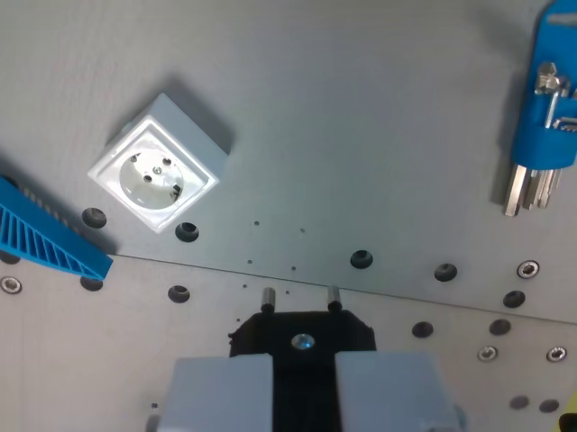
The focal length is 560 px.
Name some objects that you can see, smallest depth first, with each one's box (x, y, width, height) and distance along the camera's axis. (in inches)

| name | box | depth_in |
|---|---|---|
| white power socket | [88, 94, 139, 138] | 14.3 |
| blue hex key set | [504, 0, 73, 216] | 14.7 |
| blue plastic clamp | [512, 0, 65, 170] | 14.8 |
| blue plastic clamp | [0, 177, 113, 103] | 15.3 |

